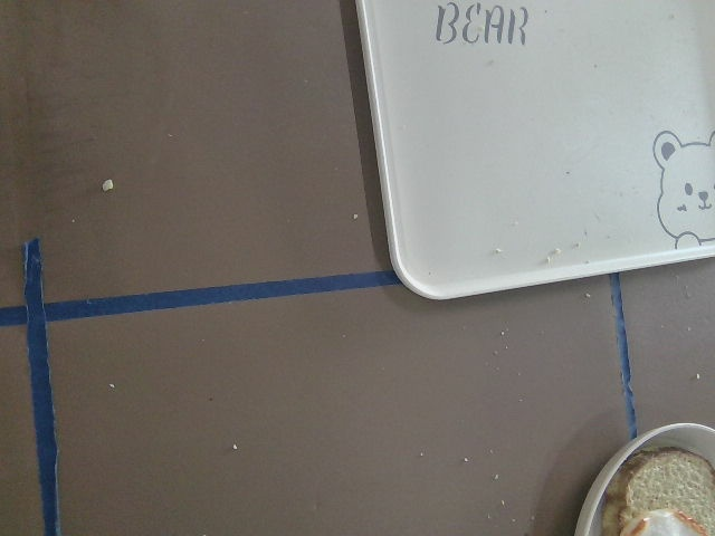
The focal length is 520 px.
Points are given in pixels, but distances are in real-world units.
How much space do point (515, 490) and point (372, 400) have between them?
0.420 feet

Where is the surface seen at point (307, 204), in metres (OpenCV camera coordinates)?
(-0.031, -0.042, 0.326)

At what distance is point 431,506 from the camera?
34.1 cm

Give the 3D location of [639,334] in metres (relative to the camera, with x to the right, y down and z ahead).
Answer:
(0.225, 0.051, 0.414)

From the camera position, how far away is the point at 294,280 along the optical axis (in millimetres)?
320

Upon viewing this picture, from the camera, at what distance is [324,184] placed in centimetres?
33.0

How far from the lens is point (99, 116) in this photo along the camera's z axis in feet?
0.95

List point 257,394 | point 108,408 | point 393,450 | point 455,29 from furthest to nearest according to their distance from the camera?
point 455,29 > point 393,450 > point 257,394 > point 108,408

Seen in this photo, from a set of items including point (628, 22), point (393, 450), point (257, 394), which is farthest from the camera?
point (628, 22)

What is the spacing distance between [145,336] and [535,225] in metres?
0.28

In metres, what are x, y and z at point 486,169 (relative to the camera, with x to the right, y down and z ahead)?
(0.092, -0.073, 0.372)

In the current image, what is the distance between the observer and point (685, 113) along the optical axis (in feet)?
1.47

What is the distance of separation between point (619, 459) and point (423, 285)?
192 mm

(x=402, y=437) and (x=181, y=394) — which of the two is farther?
(x=402, y=437)

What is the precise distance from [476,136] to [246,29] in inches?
6.69

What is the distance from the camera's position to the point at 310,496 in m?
0.31

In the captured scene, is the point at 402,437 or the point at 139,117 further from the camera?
the point at 402,437

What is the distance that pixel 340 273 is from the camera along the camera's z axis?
330mm

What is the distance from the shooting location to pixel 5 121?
27.3cm

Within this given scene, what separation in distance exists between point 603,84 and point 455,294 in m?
0.22

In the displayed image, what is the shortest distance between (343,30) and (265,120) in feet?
0.27

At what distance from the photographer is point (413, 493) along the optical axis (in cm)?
33.8

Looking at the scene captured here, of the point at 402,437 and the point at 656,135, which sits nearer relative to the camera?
the point at 402,437
